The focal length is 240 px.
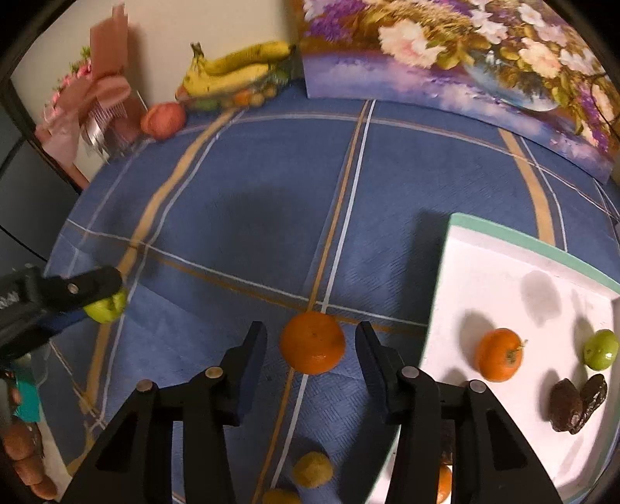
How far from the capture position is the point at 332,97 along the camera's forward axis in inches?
10.96

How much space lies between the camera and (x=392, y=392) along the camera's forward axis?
0.227 feet

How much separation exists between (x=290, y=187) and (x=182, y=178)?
0.154 meters

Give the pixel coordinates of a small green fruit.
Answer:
(600, 349)

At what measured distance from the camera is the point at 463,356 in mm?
125

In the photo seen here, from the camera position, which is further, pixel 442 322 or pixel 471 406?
pixel 442 322

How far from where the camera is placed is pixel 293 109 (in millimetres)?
277

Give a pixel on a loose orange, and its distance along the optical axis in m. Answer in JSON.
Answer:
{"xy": [312, 342], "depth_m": 0.124}

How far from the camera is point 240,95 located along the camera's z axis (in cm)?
28.9

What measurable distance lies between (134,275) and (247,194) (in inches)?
5.95

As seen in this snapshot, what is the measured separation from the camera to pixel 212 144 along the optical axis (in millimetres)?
274

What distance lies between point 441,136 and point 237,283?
265 mm

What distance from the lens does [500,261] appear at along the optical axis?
0.472 feet

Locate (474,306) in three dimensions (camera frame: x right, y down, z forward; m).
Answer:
(0.117, 0.028, 0.137)

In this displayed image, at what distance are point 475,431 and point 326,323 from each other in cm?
9.8

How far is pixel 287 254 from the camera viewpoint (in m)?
0.182

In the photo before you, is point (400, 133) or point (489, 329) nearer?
point (489, 329)

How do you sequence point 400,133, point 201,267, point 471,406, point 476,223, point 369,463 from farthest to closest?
1. point 400,133
2. point 201,267
3. point 476,223
4. point 369,463
5. point 471,406

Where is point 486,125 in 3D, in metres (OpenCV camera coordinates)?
(0.246, -0.195, 0.216)
